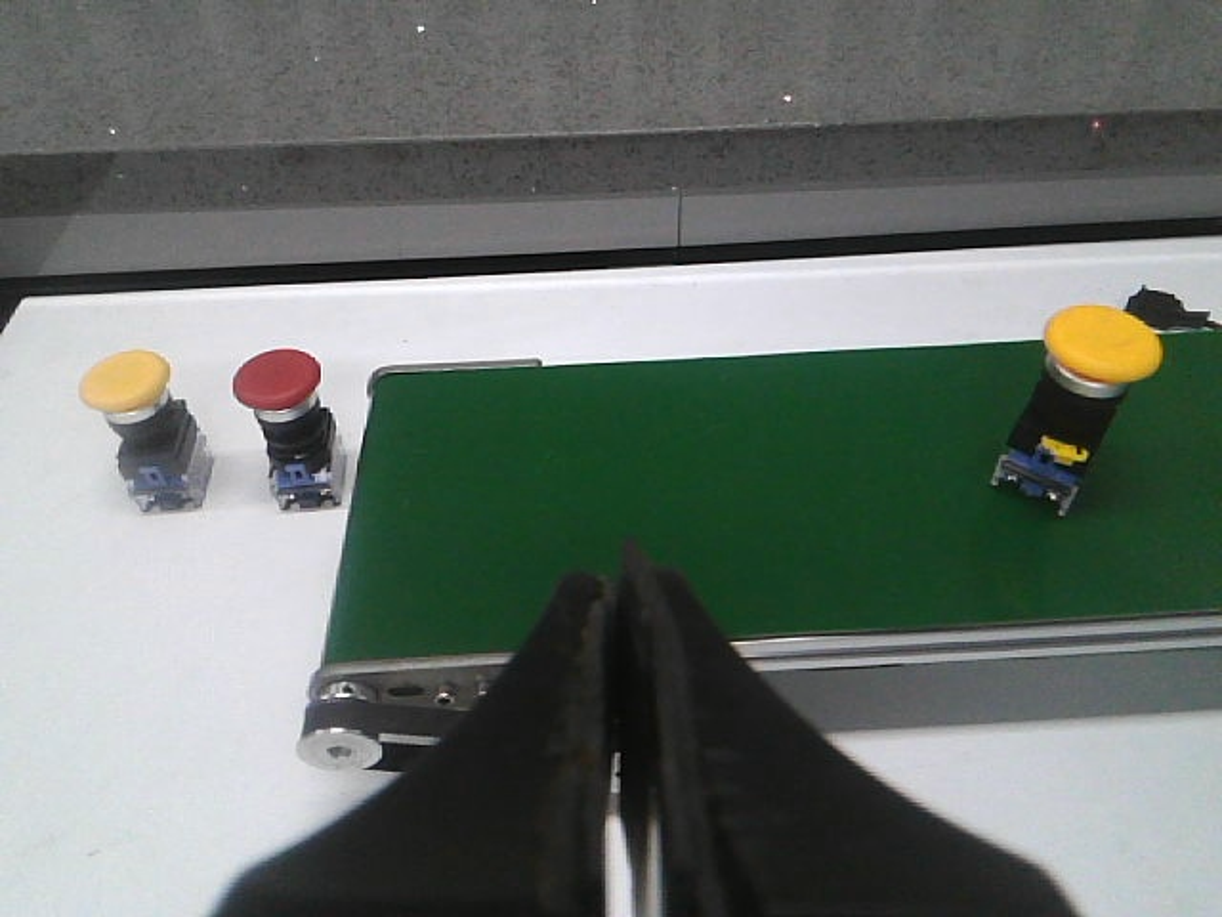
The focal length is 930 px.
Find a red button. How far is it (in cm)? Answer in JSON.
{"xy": [273, 381], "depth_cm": 42.1}
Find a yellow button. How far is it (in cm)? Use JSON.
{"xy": [1104, 344], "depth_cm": 32.9}
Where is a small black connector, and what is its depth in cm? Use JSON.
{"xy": [1156, 306], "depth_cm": 54.9}
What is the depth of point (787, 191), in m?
0.57
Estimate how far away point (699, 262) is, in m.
0.61
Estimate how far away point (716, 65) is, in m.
0.59
